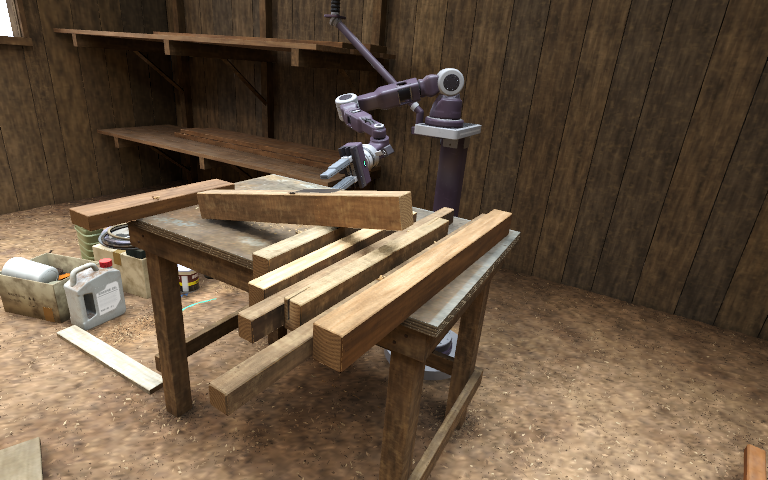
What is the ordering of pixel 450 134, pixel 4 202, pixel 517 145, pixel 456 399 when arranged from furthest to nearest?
pixel 4 202 → pixel 517 145 → pixel 456 399 → pixel 450 134

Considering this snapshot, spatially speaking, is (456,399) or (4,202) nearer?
(456,399)

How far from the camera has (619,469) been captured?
142.1 centimetres

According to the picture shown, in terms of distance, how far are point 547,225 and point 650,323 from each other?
751 millimetres

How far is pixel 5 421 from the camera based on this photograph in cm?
141.1

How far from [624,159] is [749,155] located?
20.51 inches

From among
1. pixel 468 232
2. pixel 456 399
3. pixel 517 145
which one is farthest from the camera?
pixel 517 145

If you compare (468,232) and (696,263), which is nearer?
(468,232)

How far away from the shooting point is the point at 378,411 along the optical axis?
5.171 ft

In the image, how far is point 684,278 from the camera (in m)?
2.36

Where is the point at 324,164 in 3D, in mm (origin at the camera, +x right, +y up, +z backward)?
(-373, 473, -2746)

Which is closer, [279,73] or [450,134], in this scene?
[450,134]

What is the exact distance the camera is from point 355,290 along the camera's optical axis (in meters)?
0.85

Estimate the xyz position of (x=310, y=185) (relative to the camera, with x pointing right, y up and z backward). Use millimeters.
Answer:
(-273, 203, -1629)

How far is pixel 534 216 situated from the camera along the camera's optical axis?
2.66 metres

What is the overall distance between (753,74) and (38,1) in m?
4.18

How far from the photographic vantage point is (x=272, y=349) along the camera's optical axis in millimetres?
635

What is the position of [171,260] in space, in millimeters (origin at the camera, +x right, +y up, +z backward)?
(-574, -55, -1183)

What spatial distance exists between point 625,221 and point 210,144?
110.09 inches

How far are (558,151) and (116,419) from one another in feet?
7.91

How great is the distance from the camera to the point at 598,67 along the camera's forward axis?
2.28 metres

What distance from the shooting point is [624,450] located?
4.900 ft

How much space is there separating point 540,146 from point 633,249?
772 mm
